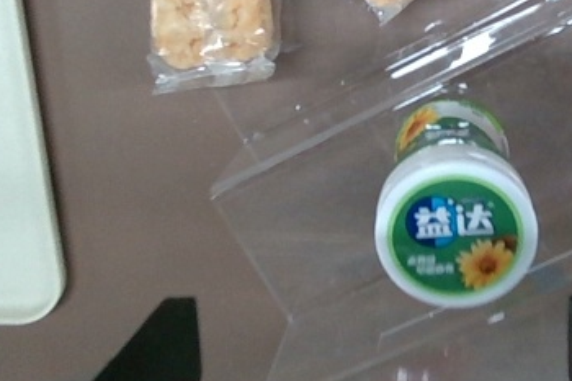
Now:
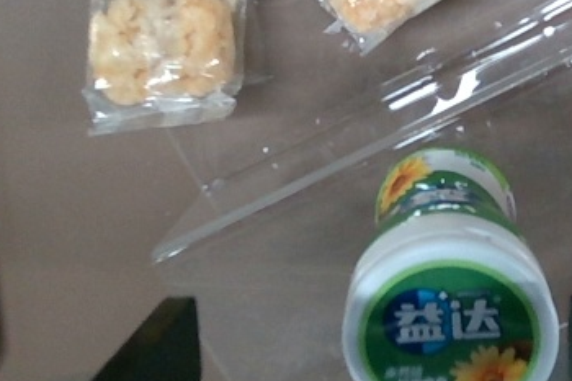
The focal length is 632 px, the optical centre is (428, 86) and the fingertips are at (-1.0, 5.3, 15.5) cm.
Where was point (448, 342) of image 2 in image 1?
[454, 237]
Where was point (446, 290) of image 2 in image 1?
[453, 197]
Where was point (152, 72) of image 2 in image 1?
[206, 41]
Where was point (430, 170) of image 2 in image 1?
[439, 117]
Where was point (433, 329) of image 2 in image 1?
[443, 227]
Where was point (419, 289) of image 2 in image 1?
[432, 196]
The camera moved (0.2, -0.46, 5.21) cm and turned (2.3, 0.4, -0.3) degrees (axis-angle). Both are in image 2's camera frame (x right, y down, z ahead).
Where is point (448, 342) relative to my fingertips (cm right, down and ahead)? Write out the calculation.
Match in image 1: (454, 237)
Lens distortion: small
Corrected for the turn = (454, 237) rotated by (-2.3, -0.4, 0.3) degrees = (449, 264)
Disparity in y = 264 - 342 = -78 px
Pixels from centre = 264 - 86 = 178 px
Depth = (focal length * move down - pixels from centre * move ahead) / disparity = (632 * (-0.46) - 178 * 5.21) / (-78) = (-290.72 - 927.38) / (-78) = -1218.1 / (-78) = 15.6 cm
Right of the camera = (x - centre x) * depth / focal length = (448 - 428) * 15.6 / 632 = 0.5 cm
Down from the camera = (y - centre y) * depth / focal length = (342 - 86) * 15.6 / 632 = 6.3 cm
From the fingertips = (right, down, depth) - fingertips = (0.5, 6.3, 15.6) - (-1.0, 5.3, 15.5) = (1.5, 1.0, 0.1) cm
Is that point where the fingertips would close? maybe
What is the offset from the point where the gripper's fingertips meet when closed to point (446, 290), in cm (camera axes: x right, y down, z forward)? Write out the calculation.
Match in image 1: (453, 197)
Lens distortion: small
Corrected for the turn = (453, 197) rotated by (-2.3, -0.4, 0.3) degrees = (448, 223)
Disparity in y = 223 - 290 = -67 px
Pixels from centre = 223 - 86 = 137 px
Depth = (focal length * move down - pixels from centre * move ahead) / disparity = (632 * (-0.46) - 137 * 5.21) / (-67) = (-290.72 - 713.77) / (-67) = -1004.49 / (-67) = 15.0 cm
Right of the camera = (x - centre x) * depth / focal length = (446 - 428) * 15.0 / 632 = 0.4 cm
Down from the camera = (y - centre y) * depth / focal length = (290 - 86) * 15.0 / 632 = 4.8 cm
From the fingertips = (right, down, depth) - fingertips = (0.4, 4.8, 15.0) - (-1.0, 5.3, 15.5) = (1.4, -0.5, -0.5) cm
Is that point where the fingertips would close? yes
